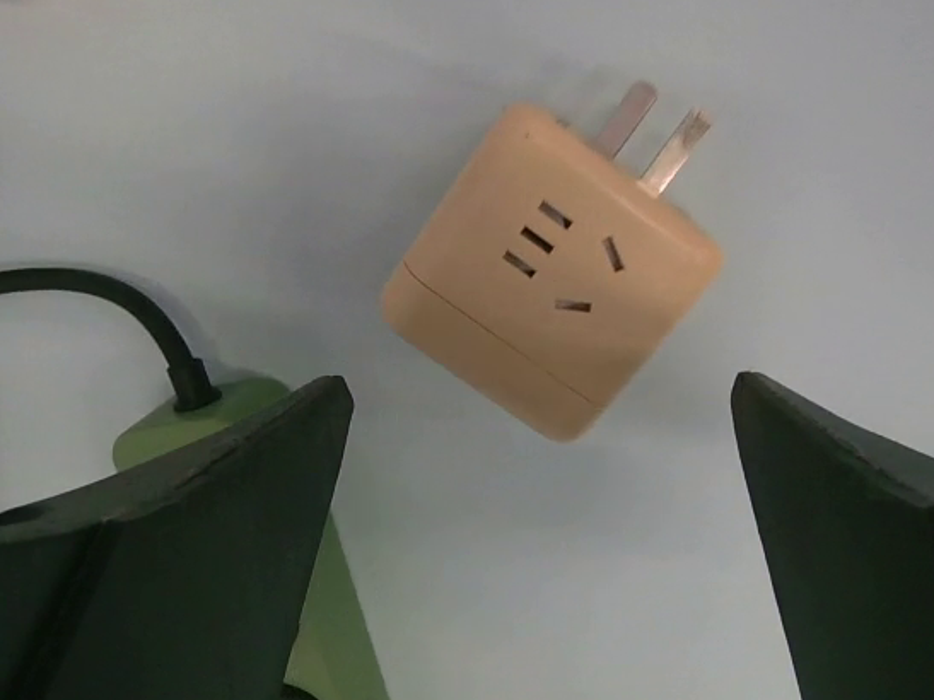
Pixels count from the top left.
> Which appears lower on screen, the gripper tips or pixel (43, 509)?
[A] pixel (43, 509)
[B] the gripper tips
A
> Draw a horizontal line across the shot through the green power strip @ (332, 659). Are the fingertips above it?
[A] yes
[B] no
A
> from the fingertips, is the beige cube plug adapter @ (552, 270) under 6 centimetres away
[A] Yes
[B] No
A
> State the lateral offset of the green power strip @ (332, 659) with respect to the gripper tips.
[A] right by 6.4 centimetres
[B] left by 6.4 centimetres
B
